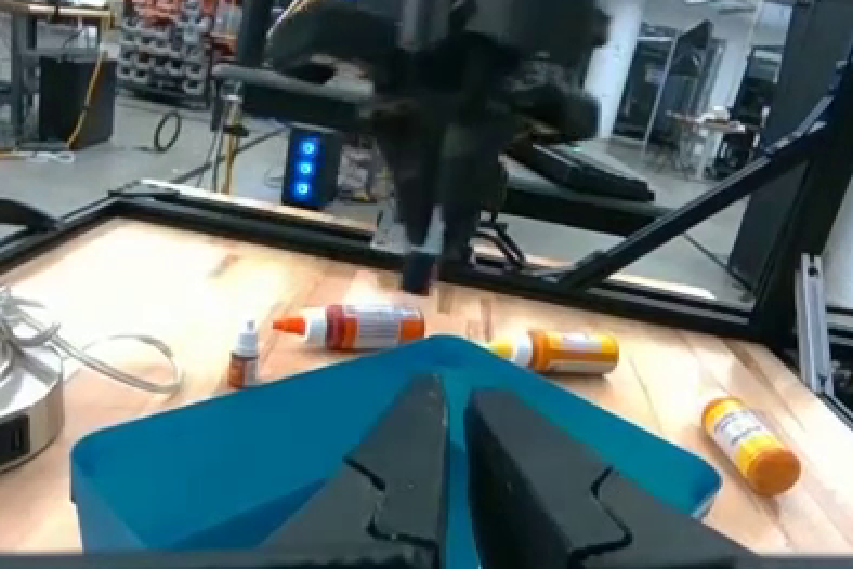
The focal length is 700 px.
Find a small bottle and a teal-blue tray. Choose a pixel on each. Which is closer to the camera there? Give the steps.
Small bottle: at (767, 464), depth: about 51.0 cm
Teal-blue tray: at (193, 477), depth: about 33.2 cm
Comparison: 33.2 < 51.0
Closer to the camera: teal-blue tray
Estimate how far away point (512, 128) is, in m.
0.37
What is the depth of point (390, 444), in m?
0.08
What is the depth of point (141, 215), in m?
0.87
